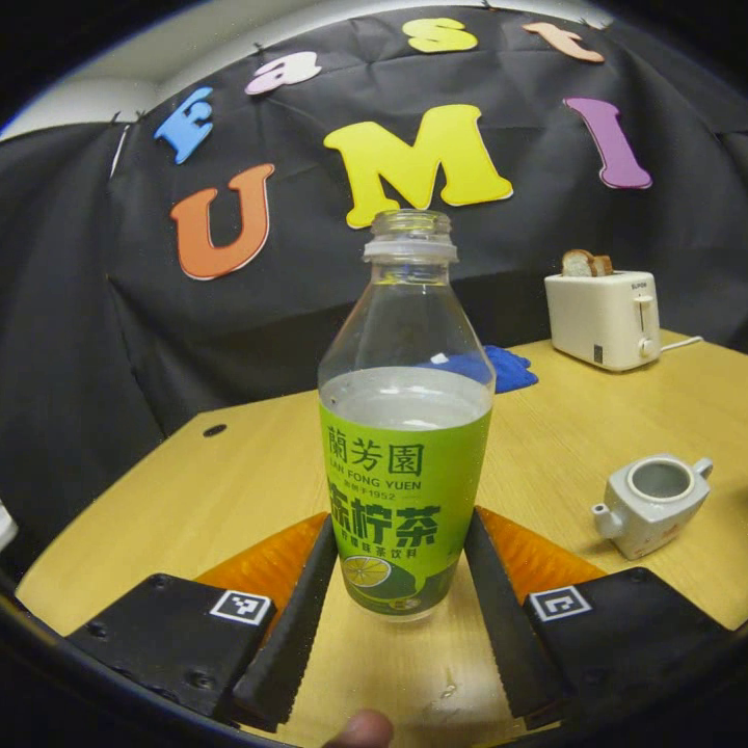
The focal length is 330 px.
Q1. Suppose the bottle near 403,370 were placed in the toaster near 602,308's spot. Would it appear larger in the camera image than it does now?
(A) yes
(B) no
A1. (B) no

Q2. Would 'it's to the right of the bottle near 403,370' be a correct hint for locating the toaster near 602,308 in this photo?
(A) yes
(B) no
A2. (A) yes

Q3. With only the camera's flash as light, would the toaster near 602,308 receive more flash light than the bottle near 403,370?
(A) yes
(B) no
A3. (B) no

Q4. If the arm reached for the image centre instead of the toaster near 602,308, which way would it be off from the toaster near 602,308, right or left?
(A) left
(B) right
A4. (A) left

